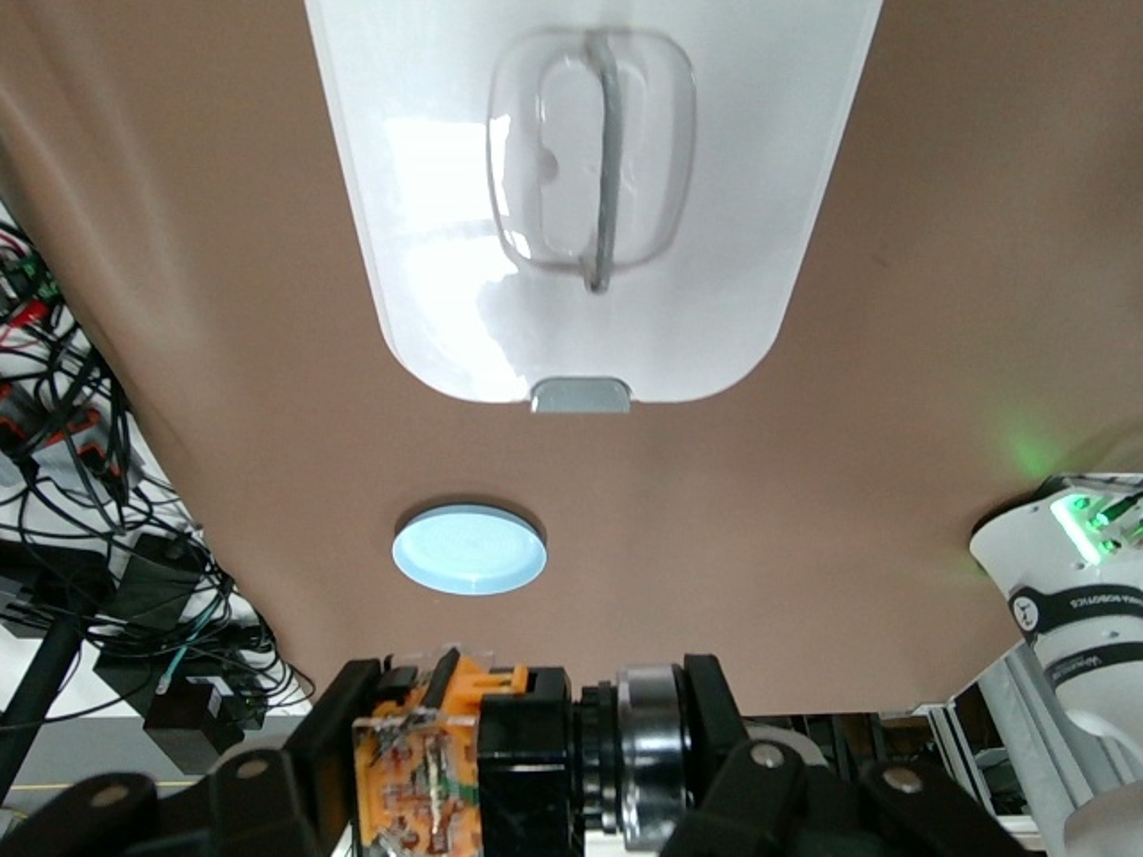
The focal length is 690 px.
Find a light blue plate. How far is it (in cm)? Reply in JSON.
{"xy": [454, 549], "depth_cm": 84.4}
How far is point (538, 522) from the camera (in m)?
0.819
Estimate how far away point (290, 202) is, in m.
0.507
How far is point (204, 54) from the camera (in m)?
0.430
